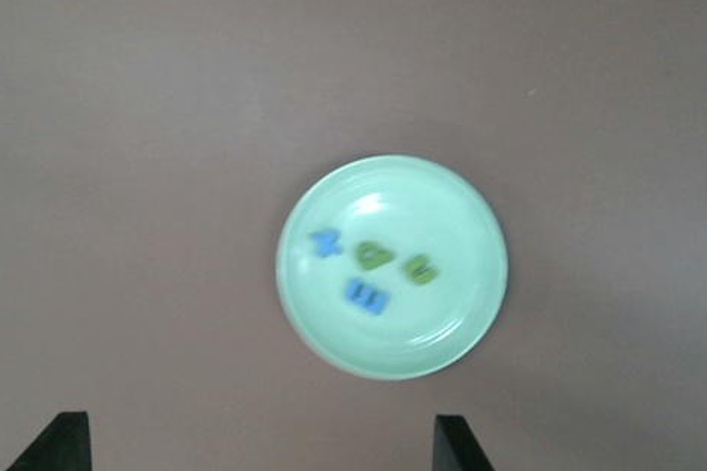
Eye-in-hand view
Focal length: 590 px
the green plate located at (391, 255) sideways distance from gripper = Right: 96 mm.
